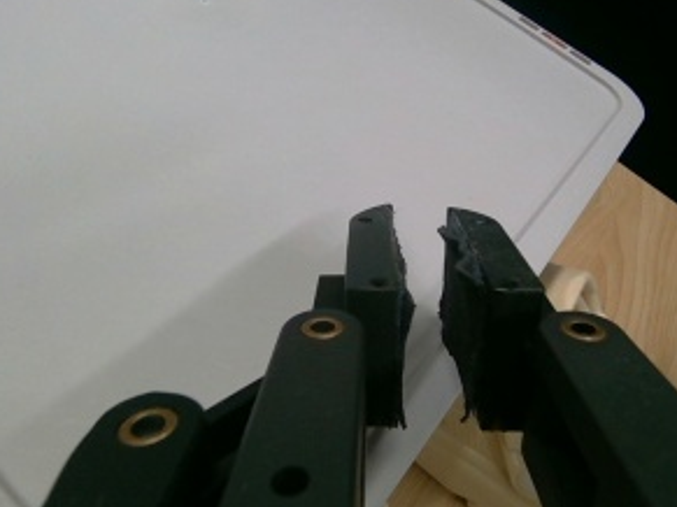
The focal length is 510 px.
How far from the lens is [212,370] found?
0.252 feet

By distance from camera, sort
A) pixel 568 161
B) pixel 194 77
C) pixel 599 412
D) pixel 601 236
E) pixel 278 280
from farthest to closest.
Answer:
pixel 601 236 → pixel 568 161 → pixel 194 77 → pixel 278 280 → pixel 599 412

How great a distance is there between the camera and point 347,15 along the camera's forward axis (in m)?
0.177

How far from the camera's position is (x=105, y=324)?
92 millimetres

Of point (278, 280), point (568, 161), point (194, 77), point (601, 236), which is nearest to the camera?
point (278, 280)

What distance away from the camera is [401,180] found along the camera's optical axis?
0.121 meters

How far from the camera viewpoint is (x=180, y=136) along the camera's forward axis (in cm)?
12.4

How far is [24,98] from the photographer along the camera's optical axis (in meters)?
0.118

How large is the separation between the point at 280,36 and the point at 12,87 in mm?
75

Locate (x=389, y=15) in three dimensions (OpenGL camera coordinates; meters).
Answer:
(0.019, 0.089, -0.185)

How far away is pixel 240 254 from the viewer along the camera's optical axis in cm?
10.6

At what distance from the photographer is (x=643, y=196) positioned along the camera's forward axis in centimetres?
46.7

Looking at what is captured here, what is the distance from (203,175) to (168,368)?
5.5cm

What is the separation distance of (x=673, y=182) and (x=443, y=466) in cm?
62.0

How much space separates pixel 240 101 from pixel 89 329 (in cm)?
7.3

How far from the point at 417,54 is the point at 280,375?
14.1cm

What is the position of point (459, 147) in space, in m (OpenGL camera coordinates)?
(0.036, 0.031, -0.148)

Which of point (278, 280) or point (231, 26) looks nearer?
point (278, 280)

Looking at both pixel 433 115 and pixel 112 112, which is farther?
pixel 433 115

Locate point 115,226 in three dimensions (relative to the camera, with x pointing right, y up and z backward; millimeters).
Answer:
(-45, 5, -105)

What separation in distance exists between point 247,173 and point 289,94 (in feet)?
0.113

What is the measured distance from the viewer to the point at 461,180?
14.0cm
